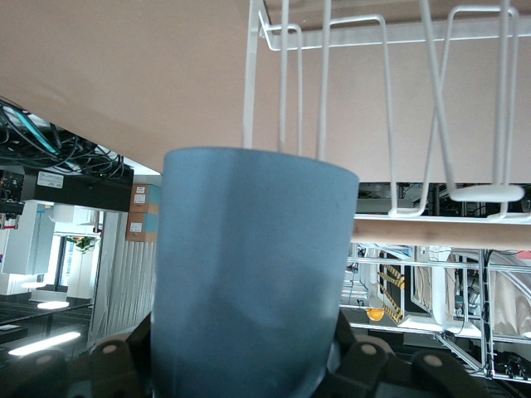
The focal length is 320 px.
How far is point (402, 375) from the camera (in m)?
0.10
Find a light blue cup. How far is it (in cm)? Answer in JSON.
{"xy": [255, 230], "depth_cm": 9.2}
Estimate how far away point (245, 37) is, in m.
0.28
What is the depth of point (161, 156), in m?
0.70
